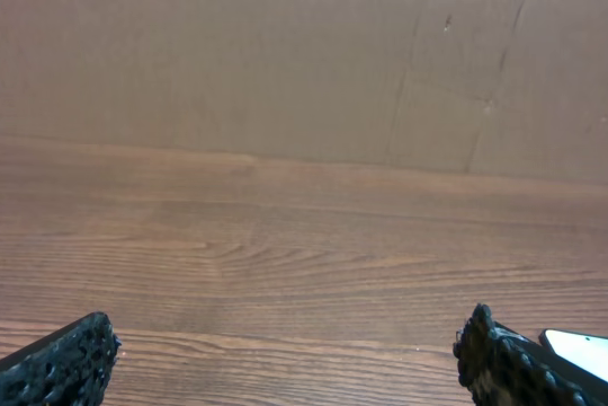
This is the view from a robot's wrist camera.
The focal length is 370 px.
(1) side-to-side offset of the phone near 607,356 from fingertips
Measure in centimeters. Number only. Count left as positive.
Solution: -26.0
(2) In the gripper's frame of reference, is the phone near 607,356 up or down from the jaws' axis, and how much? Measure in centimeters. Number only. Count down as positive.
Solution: 17.5
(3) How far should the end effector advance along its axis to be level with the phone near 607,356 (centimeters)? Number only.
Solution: 14.4
